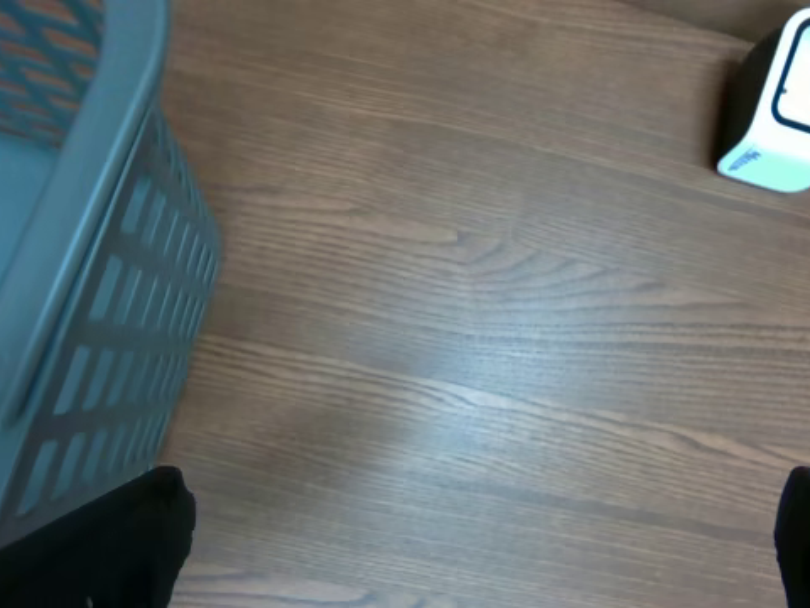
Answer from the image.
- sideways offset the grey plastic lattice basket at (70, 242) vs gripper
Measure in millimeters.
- It's 114mm left.
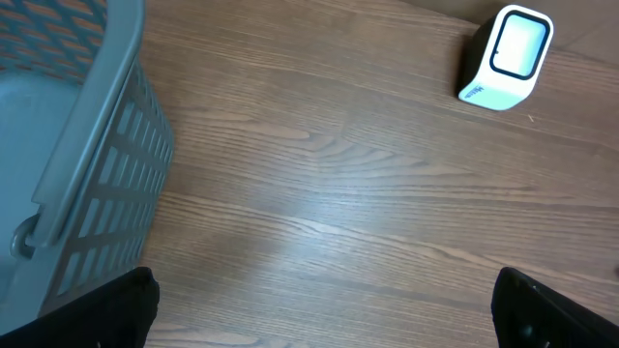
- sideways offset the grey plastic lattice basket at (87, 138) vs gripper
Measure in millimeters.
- It's 114mm left.
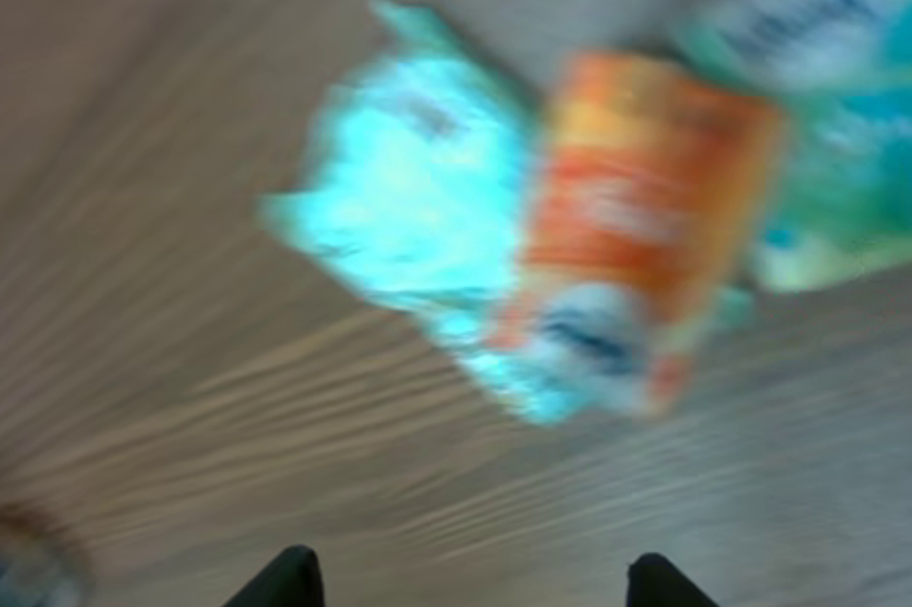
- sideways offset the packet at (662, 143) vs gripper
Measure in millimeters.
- It's 38mm right.
